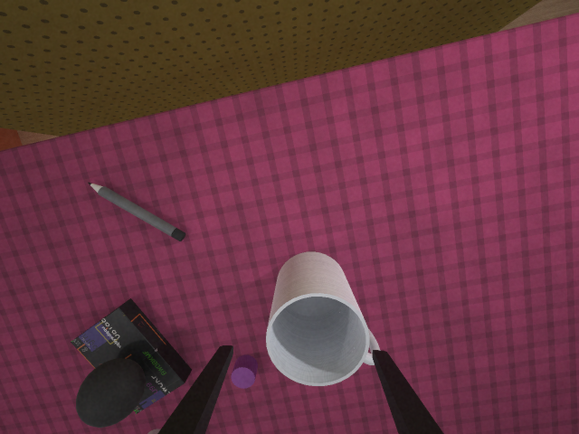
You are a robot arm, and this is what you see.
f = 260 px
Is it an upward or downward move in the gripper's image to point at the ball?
down

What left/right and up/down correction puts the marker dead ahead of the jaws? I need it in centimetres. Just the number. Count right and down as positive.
(-19.7, -3.8)

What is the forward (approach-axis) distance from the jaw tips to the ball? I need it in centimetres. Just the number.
12.0

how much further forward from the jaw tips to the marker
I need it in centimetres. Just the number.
18.7

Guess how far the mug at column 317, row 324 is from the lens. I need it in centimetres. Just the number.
31.8

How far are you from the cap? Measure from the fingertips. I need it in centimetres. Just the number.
25.7

